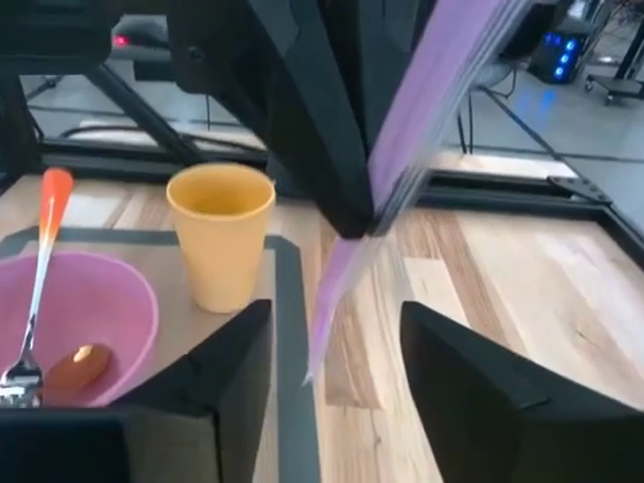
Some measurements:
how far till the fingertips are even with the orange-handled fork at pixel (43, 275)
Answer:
17 centimetres
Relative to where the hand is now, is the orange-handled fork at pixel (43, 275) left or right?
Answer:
left
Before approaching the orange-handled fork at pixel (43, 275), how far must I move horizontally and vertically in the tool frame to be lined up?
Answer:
left by 18 centimetres, then down by 7 centimetres
